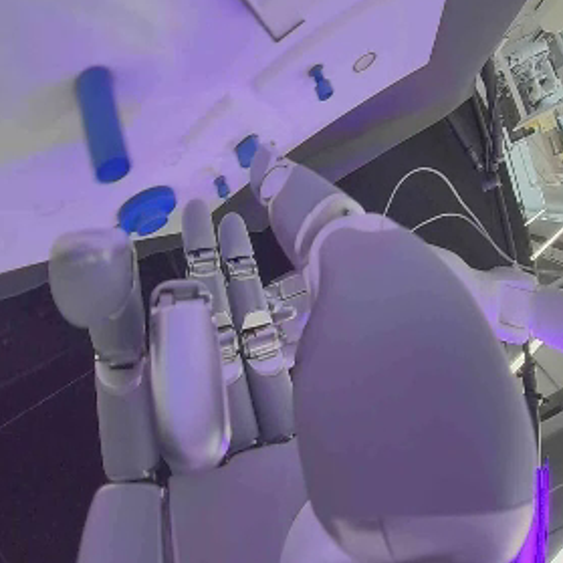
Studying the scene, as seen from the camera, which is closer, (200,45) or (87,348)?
(200,45)

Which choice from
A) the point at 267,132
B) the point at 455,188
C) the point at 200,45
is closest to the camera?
the point at 200,45

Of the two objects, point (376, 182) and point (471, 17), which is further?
point (376, 182)

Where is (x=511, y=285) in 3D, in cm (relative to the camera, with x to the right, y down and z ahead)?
(40.7, 0.6, 37.7)

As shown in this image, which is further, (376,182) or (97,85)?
(376,182)

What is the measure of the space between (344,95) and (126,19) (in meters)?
0.221

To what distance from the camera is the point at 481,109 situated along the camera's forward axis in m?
0.593

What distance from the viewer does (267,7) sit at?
0.097 metres

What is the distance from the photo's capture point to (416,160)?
2.144ft

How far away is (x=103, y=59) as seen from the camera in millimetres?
97

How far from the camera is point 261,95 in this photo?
0.192 meters

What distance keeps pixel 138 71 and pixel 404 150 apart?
2.313ft

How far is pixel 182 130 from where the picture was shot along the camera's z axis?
7.30 inches

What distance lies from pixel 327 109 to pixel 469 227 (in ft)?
1.986

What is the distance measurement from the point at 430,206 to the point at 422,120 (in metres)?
0.219

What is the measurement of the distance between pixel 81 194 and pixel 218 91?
12.3cm

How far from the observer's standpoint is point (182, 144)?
20.3 centimetres

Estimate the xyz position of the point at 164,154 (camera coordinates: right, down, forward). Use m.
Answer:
(-0.095, -0.081, 0.202)

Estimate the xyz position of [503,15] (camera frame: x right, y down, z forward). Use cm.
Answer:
(24.9, -25.1, 18.8)

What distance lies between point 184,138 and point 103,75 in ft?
0.343

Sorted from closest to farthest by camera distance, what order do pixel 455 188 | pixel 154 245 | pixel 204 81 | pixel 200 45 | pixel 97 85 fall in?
1. pixel 97 85
2. pixel 200 45
3. pixel 204 81
4. pixel 154 245
5. pixel 455 188

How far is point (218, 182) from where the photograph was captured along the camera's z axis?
26.6 centimetres

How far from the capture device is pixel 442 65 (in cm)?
28.1
